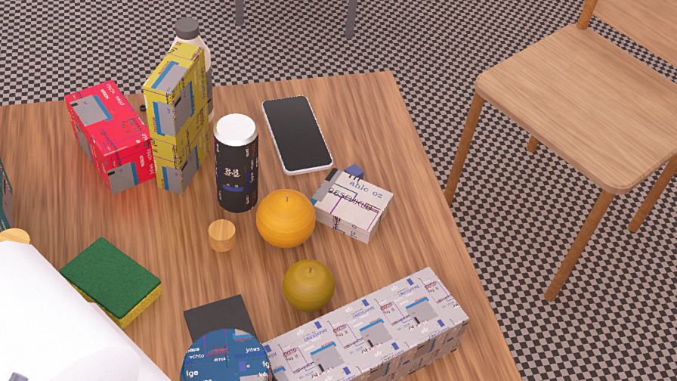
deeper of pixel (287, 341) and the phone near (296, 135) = the phone near (296, 135)
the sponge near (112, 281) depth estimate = 83 cm
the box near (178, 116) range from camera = 87 cm
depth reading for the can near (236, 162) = 87 cm
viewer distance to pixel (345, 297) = 88 cm
